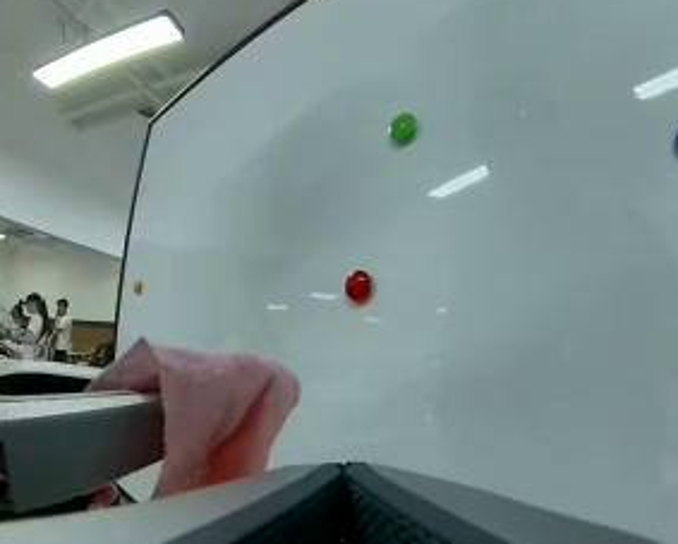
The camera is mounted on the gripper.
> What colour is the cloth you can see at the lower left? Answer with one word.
Pink
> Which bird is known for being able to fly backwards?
The hummingbird
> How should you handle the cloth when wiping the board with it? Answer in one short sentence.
Grip it firmly and press it lightly and evenly against the board as you wipe.
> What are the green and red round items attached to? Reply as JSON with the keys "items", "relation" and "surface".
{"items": ["green round item", "red round item"], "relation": "on", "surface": "whiteboard"}
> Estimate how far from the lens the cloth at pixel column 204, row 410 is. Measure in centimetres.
about 12.8 centimetres
